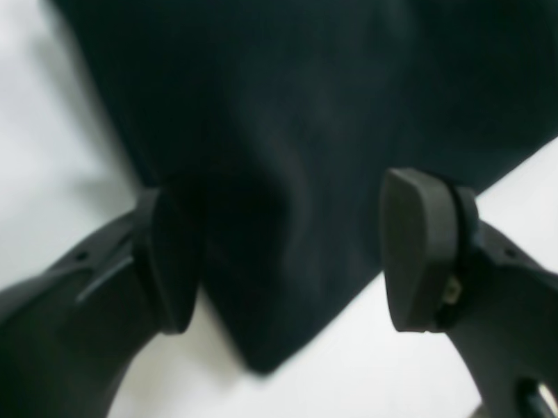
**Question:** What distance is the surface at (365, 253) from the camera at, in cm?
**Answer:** 16.2 centimetres

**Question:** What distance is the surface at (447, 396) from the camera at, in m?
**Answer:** 0.190 metres

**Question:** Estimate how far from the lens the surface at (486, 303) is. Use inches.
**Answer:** 2.9 inches

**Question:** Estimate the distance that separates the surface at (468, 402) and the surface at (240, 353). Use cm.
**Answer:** 12.7 centimetres

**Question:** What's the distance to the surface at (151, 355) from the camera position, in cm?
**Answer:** 16.0 centimetres

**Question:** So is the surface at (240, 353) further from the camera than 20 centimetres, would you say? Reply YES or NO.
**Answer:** NO

